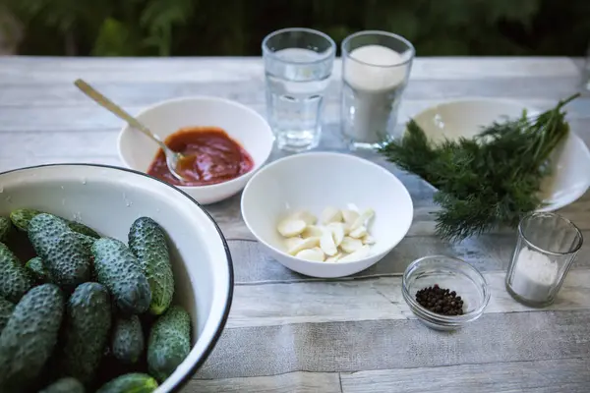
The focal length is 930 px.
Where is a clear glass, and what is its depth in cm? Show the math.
Pixel: (297, 84)
Edge pixels: (294, 150), (299, 28)
Span in the image = sqrt((299 - 294)**2 + (150 - 28)**2) = 122 px
Actual span ~ 12.5 cm
Depth = focal length * actual span / span in the image = 930 * 12.5 / 122 = 95.3 cm
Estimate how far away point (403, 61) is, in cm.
93.1
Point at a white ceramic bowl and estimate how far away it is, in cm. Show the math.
Pixel: (321, 194)
Edge pixels: (242, 199), (413, 209)
Span in the image = sqrt((413 - 242)**2 + (209 - 199)**2) = 171 px
Actual span ~ 16.2 cm
Depth = focal length * actual span / span in the image = 930 * 16.2 / 171 = 88.1 cm
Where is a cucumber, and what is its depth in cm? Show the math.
Pixel: (86, 330)
Edge pixels: (78, 379), (92, 282)
Span in the image = sqrt((92 - 78)**2 + (379 - 282)**2) = 98 px
Actual span ~ 7.0 cm
Depth = focal length * actual span / span in the image = 930 * 7.0 / 98 = 66.4 cm
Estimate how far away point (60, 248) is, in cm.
70.2
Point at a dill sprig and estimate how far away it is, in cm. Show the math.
Pixel: (483, 171)
Edge pixels: (400, 167), (567, 132)
Span in the image = sqrt((567 - 400)**2 + (167 - 132)**2) = 171 px
Actual span ~ 15.9 cm
Depth = focal length * actual span / span in the image = 930 * 15.9 / 171 = 86.5 cm
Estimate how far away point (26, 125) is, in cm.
96.7
